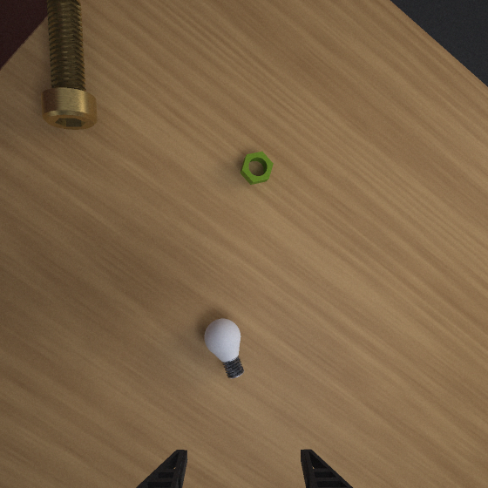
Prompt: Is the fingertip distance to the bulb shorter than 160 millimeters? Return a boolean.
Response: True

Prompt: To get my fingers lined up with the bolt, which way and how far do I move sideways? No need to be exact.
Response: The left/right displacement of the bolt relative to the tool tip is 105 millimeters left.

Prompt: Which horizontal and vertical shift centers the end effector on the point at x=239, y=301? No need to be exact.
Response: The end effector points straight at the point at x=239, y=301 after shifting 3 millimeters left and 14 millimeters up.

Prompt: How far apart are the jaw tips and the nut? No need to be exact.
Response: Straight-line range from the fingertips to the nut: 183 millimeters.

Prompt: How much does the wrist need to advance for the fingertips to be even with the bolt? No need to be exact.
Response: Projected onto the approach axis, the distance from the fingertips to the bolt comes to 122 millimeters.

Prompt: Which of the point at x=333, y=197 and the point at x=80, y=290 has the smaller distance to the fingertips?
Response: Considering the point at x=333, y=197 and the point at x=80, y=290, the one nearest the gripper tips turns out to be the point at x=80, y=290.

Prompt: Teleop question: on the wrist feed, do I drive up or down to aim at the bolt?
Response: In the wrist camera image, pointing straight at the bolt requires the gripper to move up.

